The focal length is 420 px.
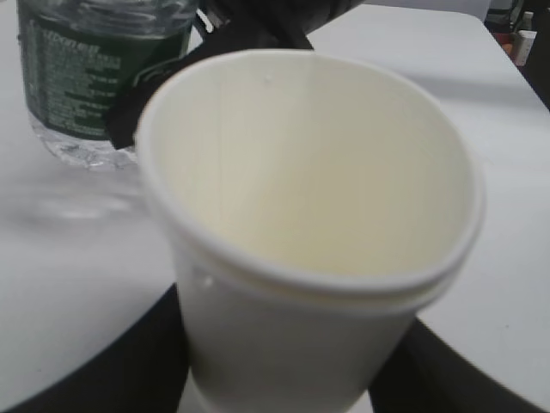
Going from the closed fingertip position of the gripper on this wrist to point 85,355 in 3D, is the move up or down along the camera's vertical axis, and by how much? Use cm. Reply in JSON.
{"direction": "down", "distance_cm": 2.3}

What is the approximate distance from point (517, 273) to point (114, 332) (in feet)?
0.553

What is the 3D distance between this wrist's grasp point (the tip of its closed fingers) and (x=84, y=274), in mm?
94

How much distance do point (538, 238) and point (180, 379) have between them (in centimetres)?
18.5

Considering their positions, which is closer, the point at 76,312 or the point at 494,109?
the point at 76,312

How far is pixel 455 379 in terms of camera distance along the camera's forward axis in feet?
0.251

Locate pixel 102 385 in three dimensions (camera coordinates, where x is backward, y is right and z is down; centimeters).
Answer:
(-7.1, -2.9, 3.2)

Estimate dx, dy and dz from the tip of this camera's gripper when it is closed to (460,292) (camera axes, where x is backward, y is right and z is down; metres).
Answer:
(-0.057, 0.075, 0.010)

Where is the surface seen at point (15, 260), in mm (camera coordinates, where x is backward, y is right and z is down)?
(-176, -107, 28)

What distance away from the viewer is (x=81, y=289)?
0.166 meters

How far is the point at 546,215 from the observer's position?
22.3cm

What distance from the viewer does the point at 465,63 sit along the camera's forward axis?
39.8 cm

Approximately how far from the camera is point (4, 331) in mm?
149

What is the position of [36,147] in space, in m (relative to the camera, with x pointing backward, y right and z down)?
(-0.245, -0.137, -0.026)

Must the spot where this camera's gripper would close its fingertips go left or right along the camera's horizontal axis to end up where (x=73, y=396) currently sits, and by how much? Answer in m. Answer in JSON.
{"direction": "left", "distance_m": 0.034}

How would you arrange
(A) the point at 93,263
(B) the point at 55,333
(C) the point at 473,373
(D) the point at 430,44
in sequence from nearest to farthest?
1. (C) the point at 473,373
2. (B) the point at 55,333
3. (A) the point at 93,263
4. (D) the point at 430,44

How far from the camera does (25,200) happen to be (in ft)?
0.680

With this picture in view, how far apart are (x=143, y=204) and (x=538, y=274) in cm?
18.5

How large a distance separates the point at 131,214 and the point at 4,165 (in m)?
0.084

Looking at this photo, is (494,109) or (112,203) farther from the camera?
(494,109)

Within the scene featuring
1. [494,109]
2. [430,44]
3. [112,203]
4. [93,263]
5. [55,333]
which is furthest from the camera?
[430,44]

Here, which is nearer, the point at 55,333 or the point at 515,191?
the point at 55,333

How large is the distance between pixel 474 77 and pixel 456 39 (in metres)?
0.108

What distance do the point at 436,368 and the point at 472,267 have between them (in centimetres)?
12.4

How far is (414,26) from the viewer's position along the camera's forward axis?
0.485 metres

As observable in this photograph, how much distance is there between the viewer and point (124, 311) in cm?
15.9

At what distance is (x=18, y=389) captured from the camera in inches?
5.26
